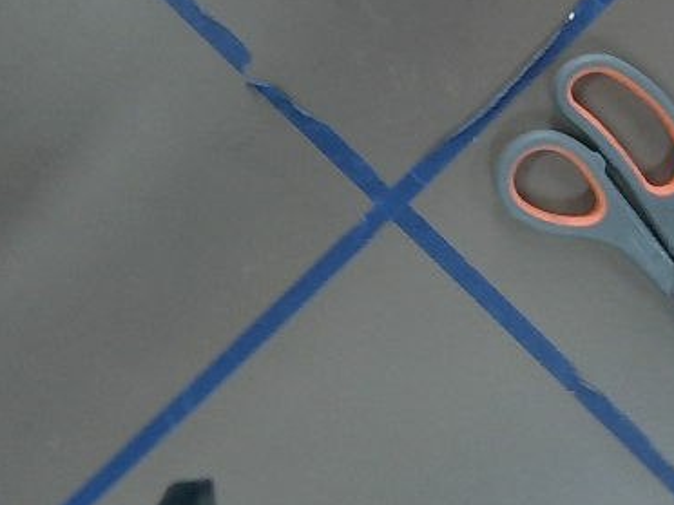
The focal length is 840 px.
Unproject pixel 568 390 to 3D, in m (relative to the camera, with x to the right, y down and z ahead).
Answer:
(0.102, 0.061, 0.371)

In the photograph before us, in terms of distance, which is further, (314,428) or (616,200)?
(314,428)

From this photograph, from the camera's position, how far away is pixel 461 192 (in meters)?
0.354

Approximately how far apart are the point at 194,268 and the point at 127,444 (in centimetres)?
8.9

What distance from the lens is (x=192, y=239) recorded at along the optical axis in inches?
14.58

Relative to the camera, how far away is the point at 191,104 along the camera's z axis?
1.168ft

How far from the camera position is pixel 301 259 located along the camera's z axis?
36.8 centimetres

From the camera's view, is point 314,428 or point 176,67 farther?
point 314,428

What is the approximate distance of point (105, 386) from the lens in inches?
15.39

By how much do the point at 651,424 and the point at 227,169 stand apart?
0.714 feet

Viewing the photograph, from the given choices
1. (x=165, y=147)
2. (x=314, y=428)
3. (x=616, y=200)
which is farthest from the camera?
(x=314, y=428)

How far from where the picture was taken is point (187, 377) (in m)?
0.386

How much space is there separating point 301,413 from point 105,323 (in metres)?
0.095

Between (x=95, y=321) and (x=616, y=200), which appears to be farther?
(x=95, y=321)

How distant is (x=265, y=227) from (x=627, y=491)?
0.202 metres

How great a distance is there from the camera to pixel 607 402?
1.215 feet

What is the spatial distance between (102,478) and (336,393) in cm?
11.6

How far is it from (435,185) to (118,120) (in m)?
0.137

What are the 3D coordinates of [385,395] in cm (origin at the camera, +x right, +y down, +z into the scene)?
(2.2, 6.4, 38.0)

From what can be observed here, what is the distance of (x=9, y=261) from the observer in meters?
0.381

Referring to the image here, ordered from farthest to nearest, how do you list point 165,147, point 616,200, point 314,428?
point 314,428 → point 165,147 → point 616,200

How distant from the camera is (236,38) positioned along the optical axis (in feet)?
1.140

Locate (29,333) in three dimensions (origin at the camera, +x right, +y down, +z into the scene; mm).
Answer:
(-136, 36, 388)
